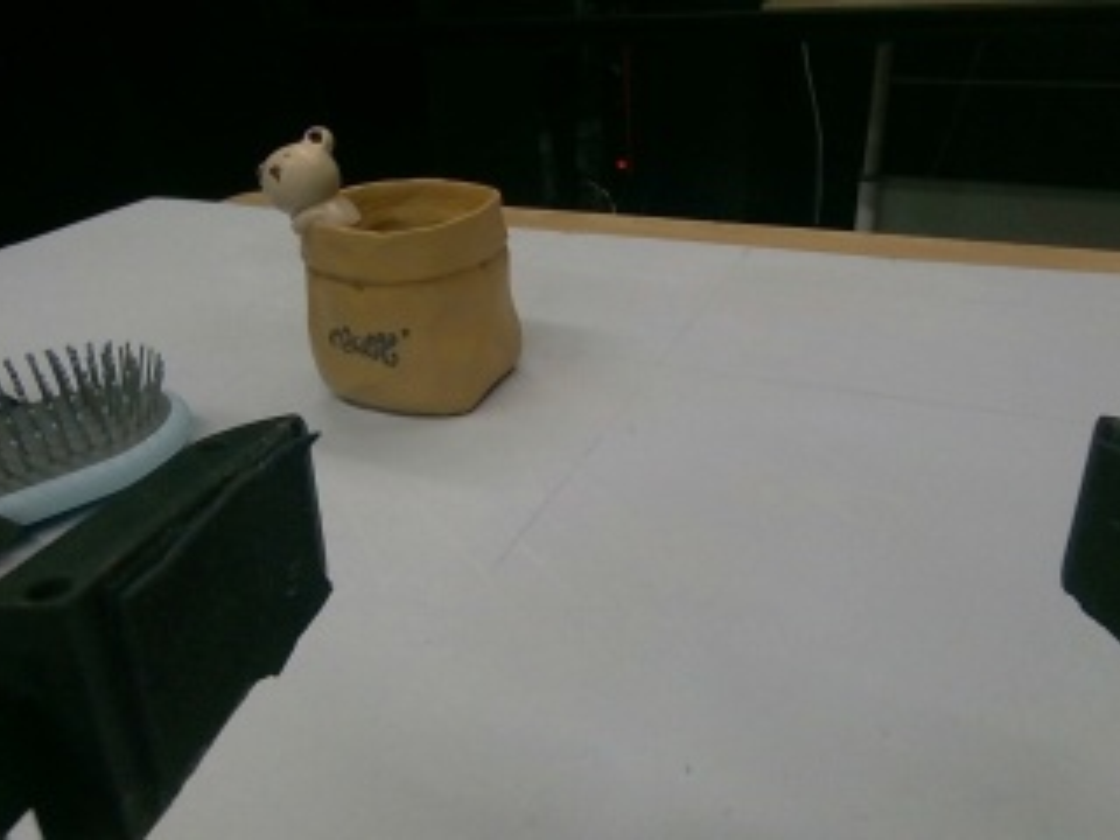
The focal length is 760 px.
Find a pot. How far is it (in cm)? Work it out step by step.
Location: (411, 299)
Endpoints: (310, 310), (508, 288)
Span in pixels = sqrt((508 - 310)^2 + (310 - 288)^2) = 199 px
Physical span: about 7.6 cm
Distance = focal length * physical span / span in pixels = 760 * 7.6 / 199 = 29.0 cm
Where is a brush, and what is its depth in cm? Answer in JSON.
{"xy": [47, 428], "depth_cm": 26.1}
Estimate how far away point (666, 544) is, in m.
0.232
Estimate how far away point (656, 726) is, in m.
0.178
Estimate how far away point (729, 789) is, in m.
0.163
